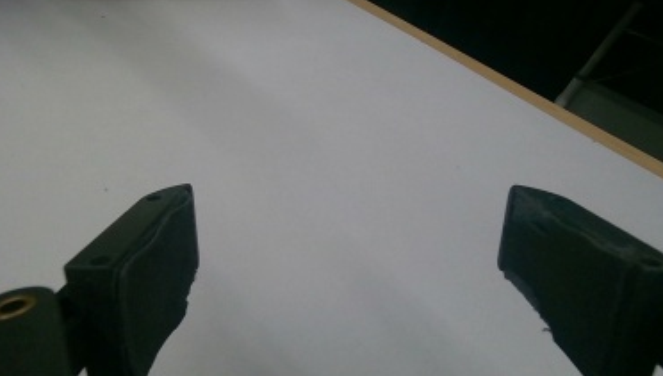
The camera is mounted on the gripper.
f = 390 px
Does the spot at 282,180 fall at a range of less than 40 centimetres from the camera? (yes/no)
yes
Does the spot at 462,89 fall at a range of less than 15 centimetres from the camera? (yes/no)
no
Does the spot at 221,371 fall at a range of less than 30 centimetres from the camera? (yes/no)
yes
